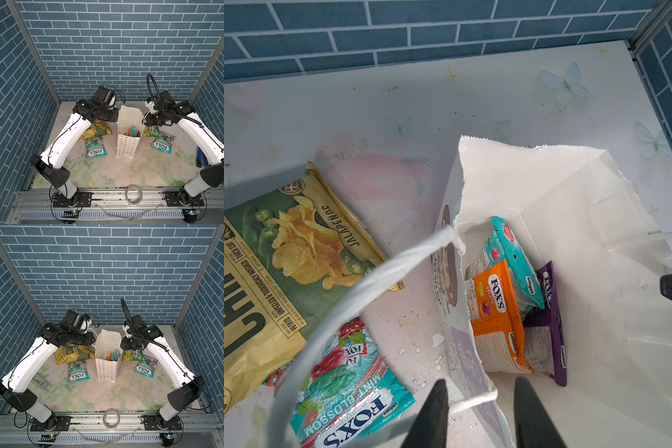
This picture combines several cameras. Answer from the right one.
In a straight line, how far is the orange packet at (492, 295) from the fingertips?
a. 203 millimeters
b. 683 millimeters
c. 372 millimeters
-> a.
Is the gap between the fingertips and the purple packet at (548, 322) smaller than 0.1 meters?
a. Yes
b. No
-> b.
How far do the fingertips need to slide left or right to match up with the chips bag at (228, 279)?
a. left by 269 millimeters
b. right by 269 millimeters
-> a.
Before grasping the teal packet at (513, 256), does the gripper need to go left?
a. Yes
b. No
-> b.
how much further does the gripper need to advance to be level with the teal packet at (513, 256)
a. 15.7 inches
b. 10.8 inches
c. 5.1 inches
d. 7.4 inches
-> d.
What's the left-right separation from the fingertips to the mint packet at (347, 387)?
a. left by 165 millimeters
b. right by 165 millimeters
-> a.
